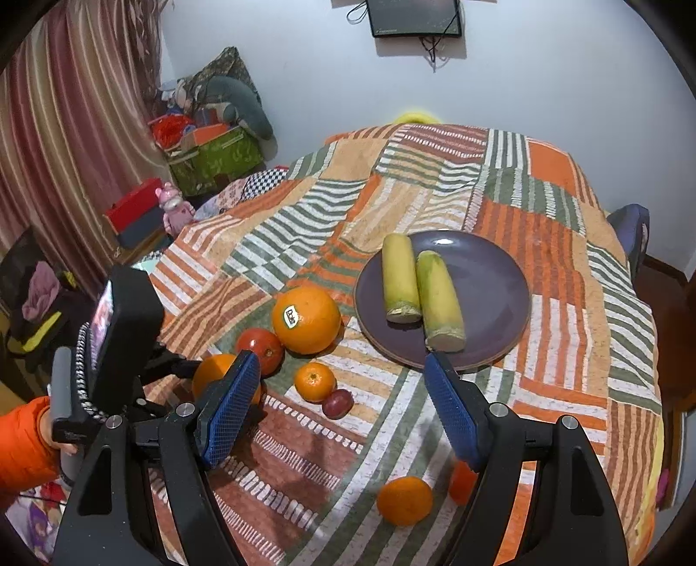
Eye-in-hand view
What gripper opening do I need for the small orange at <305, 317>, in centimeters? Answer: 6.3cm.
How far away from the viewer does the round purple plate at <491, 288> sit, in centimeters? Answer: 26.3cm.
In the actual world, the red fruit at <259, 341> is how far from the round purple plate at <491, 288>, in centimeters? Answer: 24.9cm.
